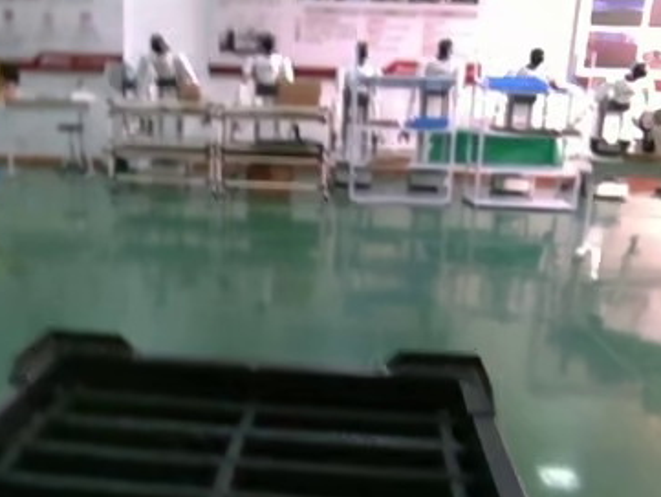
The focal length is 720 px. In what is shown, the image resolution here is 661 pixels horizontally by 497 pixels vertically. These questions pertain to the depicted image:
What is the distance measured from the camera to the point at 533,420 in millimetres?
2469

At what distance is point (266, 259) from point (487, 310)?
4.370ft

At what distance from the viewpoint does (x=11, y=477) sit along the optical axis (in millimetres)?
410

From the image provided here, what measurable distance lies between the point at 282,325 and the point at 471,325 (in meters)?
0.877

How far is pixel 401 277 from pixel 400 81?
249.3cm

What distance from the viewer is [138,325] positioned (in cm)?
309.3

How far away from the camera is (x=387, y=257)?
14.441ft

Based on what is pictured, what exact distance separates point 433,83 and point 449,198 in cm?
94.0

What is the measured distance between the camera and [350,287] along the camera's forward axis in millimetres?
3788

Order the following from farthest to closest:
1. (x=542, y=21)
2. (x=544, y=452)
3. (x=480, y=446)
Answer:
1. (x=542, y=21)
2. (x=544, y=452)
3. (x=480, y=446)

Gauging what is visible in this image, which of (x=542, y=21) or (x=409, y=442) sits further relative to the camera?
(x=542, y=21)

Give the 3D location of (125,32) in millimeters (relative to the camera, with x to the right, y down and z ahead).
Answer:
(-1823, -1912, 6358)

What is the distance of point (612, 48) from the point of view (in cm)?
607.2

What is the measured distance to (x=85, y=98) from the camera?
632.3 centimetres

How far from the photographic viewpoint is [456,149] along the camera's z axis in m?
5.968

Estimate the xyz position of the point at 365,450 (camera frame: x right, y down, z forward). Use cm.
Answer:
(2.3, 13.5, 47.5)

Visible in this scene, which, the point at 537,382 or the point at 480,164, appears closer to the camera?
the point at 537,382

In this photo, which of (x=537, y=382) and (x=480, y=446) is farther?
(x=537, y=382)

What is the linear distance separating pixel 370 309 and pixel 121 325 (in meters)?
1.179

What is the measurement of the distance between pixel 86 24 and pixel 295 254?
3462mm

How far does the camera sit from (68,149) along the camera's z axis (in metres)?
6.495

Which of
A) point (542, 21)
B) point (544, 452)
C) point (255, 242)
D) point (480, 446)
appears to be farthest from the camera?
point (542, 21)

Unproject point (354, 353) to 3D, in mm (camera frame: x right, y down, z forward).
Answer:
(94, 429, 2937)
